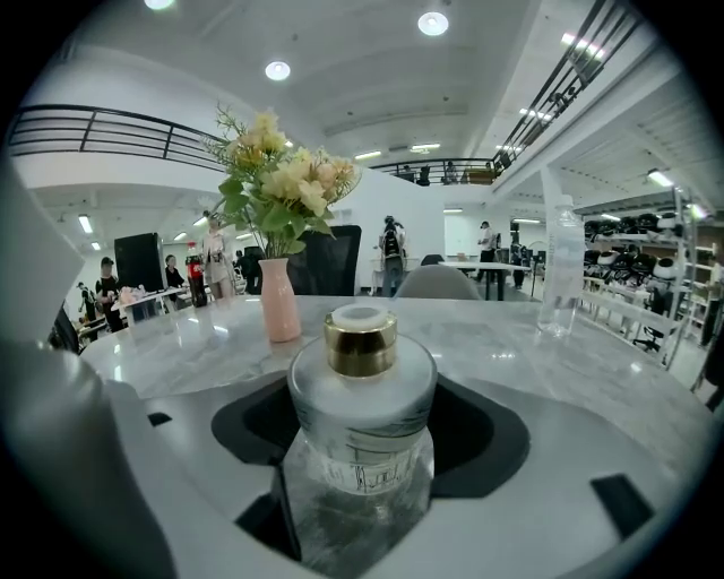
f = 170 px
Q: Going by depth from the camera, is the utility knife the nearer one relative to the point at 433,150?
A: I don't see any utility knife in this image.
